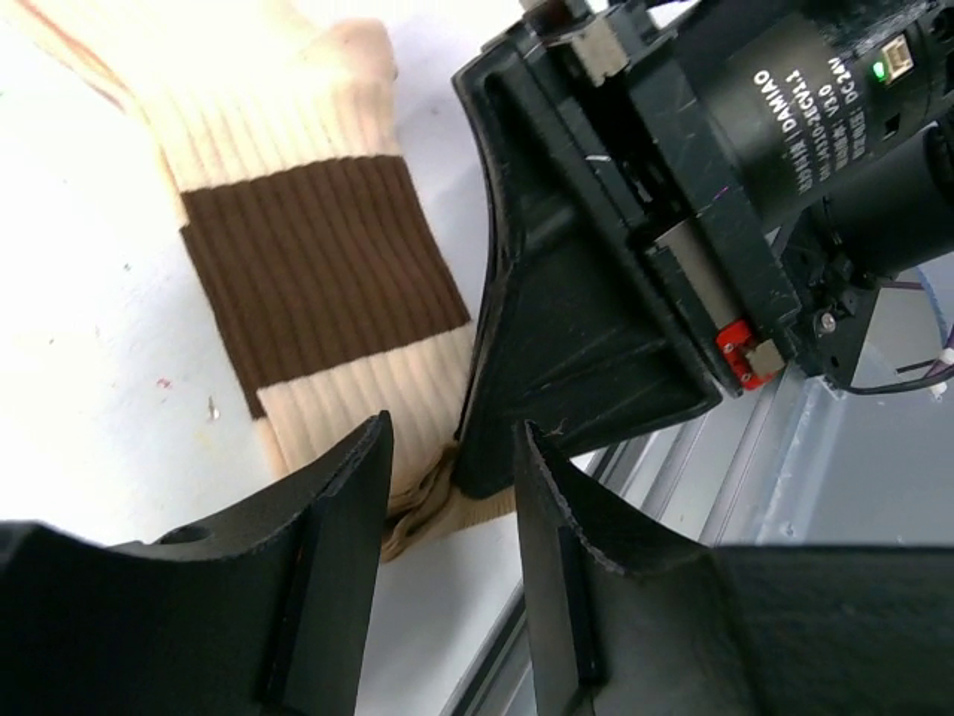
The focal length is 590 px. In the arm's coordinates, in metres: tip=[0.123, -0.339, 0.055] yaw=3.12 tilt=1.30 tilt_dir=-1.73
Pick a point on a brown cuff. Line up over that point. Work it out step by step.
Brown cuff: pixel (316, 257)
Spot straight below the gripper: (393, 463)
Offset right in the image ~ -0.032 m
Offset up in the image ~ 0.064 m
Image right, in the arm's axes = (cos(yaw), sin(yaw)) = (cos(3.12), sin(3.12)) = (-1.000, 0.022)
Image up, in the arm's axes = (-sin(yaw), cos(yaw)) = (-0.022, -1.000)
Move = offset right * image right + offset up * image up = -0.032 * (-1.000, 0.022) + 0.064 * (-0.022, -1.000) = (0.031, -0.065) m
Goal = tip + move = (0.123, -0.339) + (0.031, -0.065) = (0.154, -0.404) m
Distance to move = sqrt(0.031**2 + (-0.065)**2) = 0.072 m
Lined up before moving (within 0.02 m)? 0.072 >= 0.02, so no
